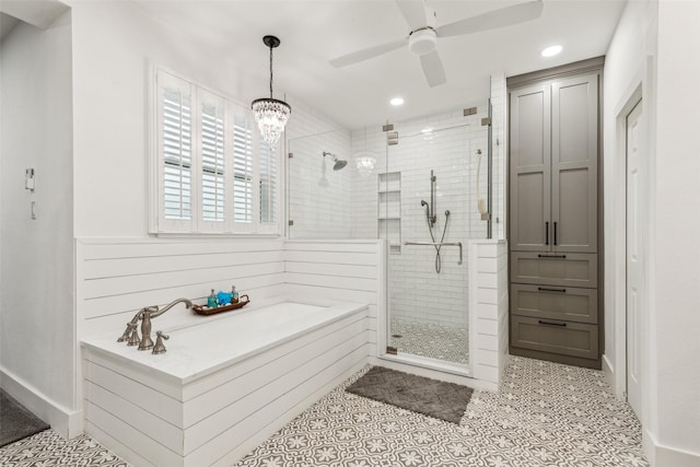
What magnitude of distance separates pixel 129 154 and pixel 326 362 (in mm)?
1987

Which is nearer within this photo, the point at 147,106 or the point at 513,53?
the point at 147,106

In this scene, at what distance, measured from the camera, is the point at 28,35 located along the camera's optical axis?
2248mm

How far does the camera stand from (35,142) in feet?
7.23

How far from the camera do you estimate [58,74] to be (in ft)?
6.66

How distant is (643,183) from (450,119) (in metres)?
1.57

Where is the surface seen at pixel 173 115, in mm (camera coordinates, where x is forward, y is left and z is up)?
(2471, 1318, 882)

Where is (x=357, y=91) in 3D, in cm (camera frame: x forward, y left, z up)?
(356, -8, 153)

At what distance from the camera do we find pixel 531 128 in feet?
10.3

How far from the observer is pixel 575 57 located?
2873 mm

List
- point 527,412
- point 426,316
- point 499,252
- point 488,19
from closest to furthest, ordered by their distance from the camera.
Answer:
1. point 488,19
2. point 527,412
3. point 499,252
4. point 426,316

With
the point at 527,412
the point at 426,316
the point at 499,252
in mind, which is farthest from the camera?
the point at 426,316

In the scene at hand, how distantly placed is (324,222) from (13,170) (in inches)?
94.8

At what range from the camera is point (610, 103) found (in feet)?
8.62

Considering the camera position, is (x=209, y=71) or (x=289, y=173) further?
(x=289, y=173)

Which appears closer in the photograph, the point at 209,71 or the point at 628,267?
the point at 628,267

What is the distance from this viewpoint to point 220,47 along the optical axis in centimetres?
274

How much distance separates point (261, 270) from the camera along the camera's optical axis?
3.20 m

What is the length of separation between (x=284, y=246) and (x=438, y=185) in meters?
1.67

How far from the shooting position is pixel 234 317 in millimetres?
2707

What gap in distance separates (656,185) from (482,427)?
5.31 feet

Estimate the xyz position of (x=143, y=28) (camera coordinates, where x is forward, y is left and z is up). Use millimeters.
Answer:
(2311, 1439, 1427)

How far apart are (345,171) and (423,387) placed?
2.06m
